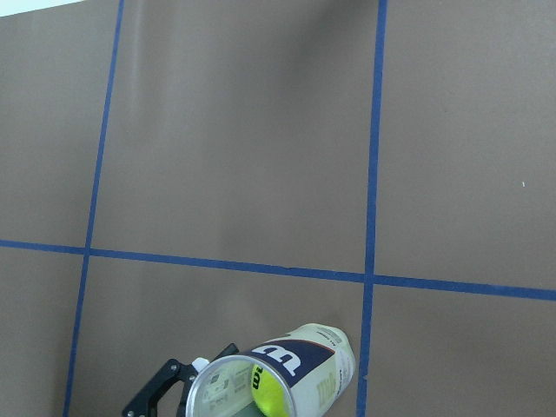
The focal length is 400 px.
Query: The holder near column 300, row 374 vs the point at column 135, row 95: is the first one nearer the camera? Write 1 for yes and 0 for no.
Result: 1
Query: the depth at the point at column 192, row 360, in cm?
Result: 50 centimetres
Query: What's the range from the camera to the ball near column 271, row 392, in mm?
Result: 328 millimetres
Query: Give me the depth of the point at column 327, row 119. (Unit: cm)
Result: 48 centimetres
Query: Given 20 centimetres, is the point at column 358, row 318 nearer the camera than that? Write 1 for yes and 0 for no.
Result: 0
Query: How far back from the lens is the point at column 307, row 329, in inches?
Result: 15 inches
